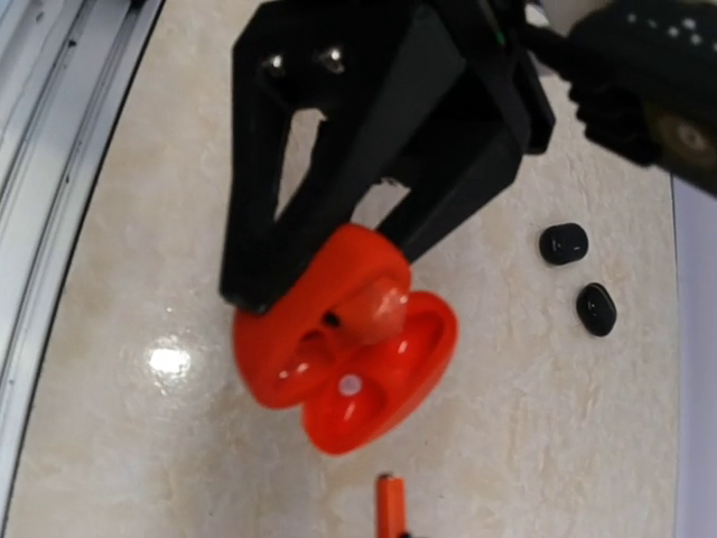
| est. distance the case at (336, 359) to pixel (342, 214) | 3.4 centimeters |
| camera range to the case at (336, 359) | 13.5 centimeters |
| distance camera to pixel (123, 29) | 34.9 centimeters |
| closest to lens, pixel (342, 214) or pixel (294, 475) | pixel (342, 214) |
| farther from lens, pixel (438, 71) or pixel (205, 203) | pixel (205, 203) |
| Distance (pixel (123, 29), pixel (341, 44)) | 28.5 centimeters |
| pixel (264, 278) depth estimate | 13.0 centimeters |
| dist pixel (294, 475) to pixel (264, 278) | 26.4 centimeters |
